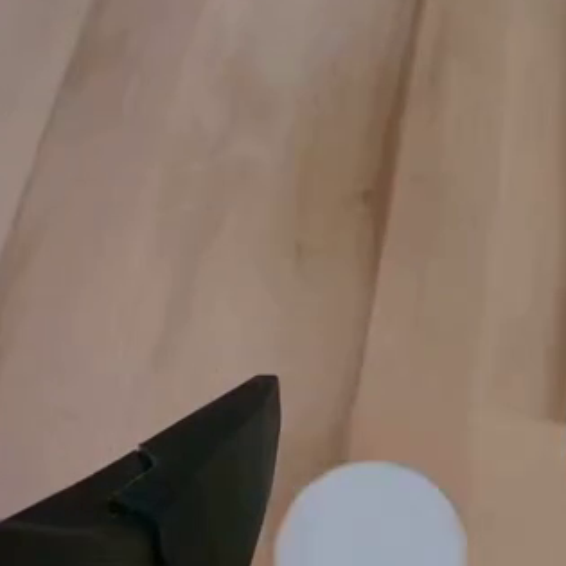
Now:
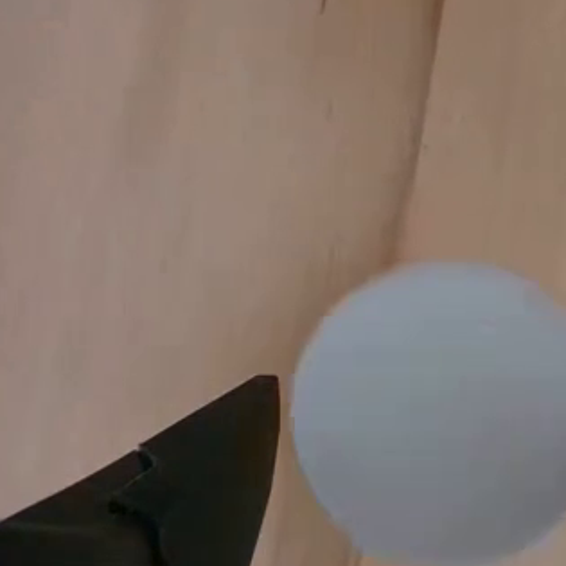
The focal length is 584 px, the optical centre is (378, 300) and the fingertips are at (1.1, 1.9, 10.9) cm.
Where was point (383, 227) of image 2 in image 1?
[334, 425]
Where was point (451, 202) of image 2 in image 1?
[384, 402]
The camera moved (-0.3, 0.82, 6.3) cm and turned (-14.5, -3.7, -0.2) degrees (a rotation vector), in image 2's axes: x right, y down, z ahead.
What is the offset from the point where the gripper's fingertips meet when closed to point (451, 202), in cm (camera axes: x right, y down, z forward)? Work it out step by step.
Same point in image 1: (384, 402)
Lens distortion: small
Corrected for the turn = (384, 402) rotated by (14.5, 3.7, 0.2) degrees = (422, 253)
Disparity in y = 253 − 202 = 51 px
Pixels from centre = 253 − 300 = -47 px
Depth = (focal length × move down − pixels from centre × move ahead) / disparity = (584 × 0.82 − (-47) × 6.3) / 51 = (478.88 − (-296.1)) / 51 = 774.98 / 51 = 15.2 cm
Right of the camera = (x − centre x) × depth / focal length = (451 − 378) × 15.2 / 584 = 1.9 cm
Down from the camera = (y − centre y) × depth / focal length = (202 − 300) × 15.2 / 584 = -2.6 cm
From the fingertips = (right, down, depth) − fingertips = (1.9, -2.6, 15.2) − (1.1, 1.9, 10.9) = (0.8, -4.5, 4.3) cm
If I closed now, would that point be between the fingertips? no
